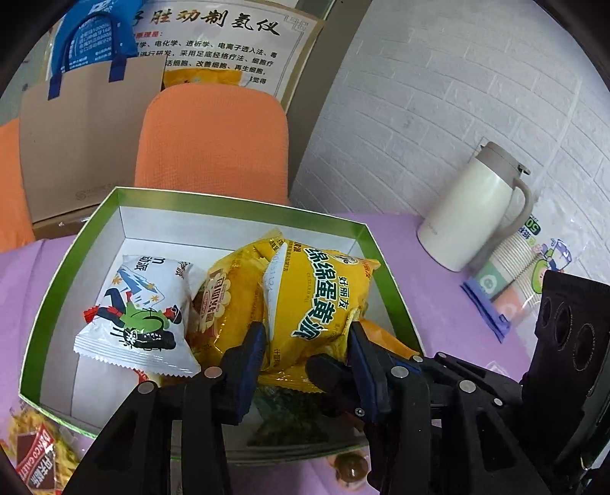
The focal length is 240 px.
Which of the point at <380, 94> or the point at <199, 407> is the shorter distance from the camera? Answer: point at <199, 407>
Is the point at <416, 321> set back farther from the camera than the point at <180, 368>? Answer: yes
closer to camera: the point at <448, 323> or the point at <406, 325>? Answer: point at <406, 325>
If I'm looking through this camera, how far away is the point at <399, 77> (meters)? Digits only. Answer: 0.471
